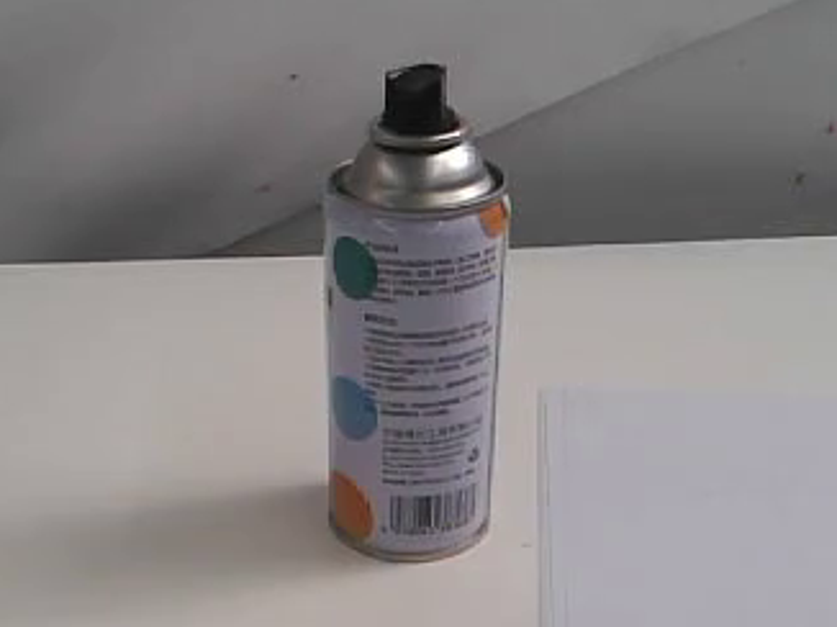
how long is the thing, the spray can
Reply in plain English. The actual length of the spray can is close to 6.7 inches.
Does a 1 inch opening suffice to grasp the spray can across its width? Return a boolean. false
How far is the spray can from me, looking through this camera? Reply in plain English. The camera sees the spray can at a depth of 16.1 inches.
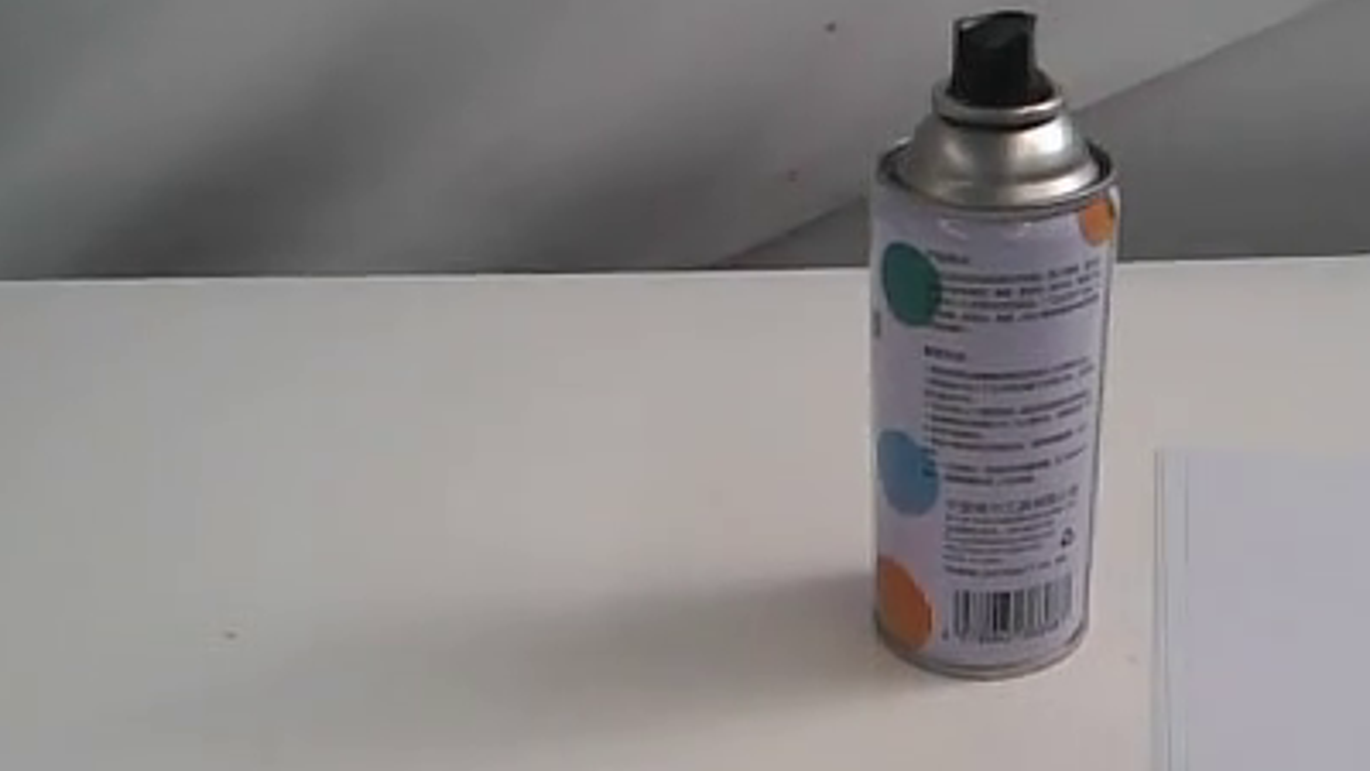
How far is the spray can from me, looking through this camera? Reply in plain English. The camera sees the spray can at a depth of 16.1 inches.
